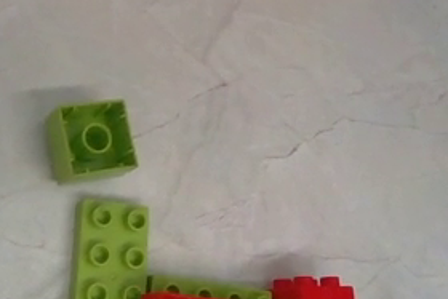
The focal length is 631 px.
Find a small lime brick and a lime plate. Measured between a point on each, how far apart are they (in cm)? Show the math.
Small lime brick: at (92, 139), depth ≈ 27.9 cm
Lime plate: at (109, 274), depth ≈ 26.5 cm
Offset across the image ≈ 5.6 cm
Depth offset = 27.9 - 26.5 = 1.4 cm
Total distance = √(offset across the image² + depth offset²) = √(5.6² + 1.4²) = 5.8 cm
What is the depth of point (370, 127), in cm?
38.3
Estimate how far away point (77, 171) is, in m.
0.27
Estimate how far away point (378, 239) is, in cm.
35.6
